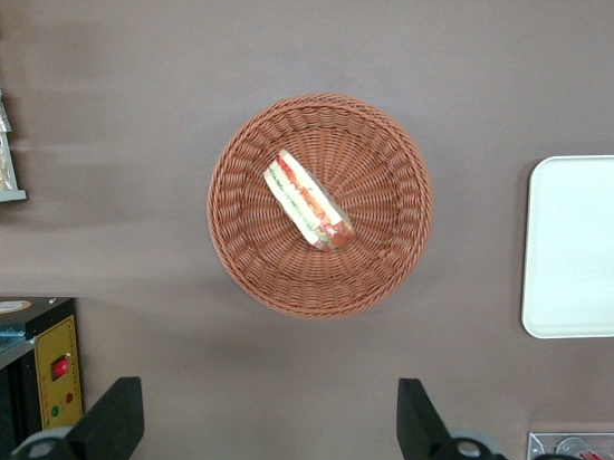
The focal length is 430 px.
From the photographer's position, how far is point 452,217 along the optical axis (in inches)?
24.46

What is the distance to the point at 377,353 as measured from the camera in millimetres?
648

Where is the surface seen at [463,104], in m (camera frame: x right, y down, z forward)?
(0.216, -0.173, 0.602)

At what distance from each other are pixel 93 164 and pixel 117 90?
0.11 metres

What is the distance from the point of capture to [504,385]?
653 millimetres

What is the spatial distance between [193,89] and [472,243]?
0.45m

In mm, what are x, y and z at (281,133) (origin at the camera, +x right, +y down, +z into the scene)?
(-34, -129, 587)

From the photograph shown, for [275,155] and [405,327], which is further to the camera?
[405,327]

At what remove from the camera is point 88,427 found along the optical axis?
0.371ft

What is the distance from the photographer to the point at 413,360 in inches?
25.56

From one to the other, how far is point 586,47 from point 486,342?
17.01 inches

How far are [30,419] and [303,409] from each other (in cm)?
36.8

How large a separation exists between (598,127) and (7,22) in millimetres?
824

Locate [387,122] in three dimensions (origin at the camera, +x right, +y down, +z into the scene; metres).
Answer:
(0.102, -0.135, 0.549)

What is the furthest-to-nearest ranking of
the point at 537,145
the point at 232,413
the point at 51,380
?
the point at 232,413 → the point at 537,145 → the point at 51,380

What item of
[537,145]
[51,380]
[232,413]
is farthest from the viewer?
[232,413]

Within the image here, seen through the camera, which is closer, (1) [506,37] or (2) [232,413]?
(1) [506,37]

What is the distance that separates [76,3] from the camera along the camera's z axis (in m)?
0.59

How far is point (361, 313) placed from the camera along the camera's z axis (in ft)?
2.10

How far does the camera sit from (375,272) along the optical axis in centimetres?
60.1

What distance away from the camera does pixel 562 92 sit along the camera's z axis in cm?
59.9

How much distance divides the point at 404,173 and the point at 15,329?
529 millimetres

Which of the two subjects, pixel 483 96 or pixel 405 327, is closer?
pixel 483 96
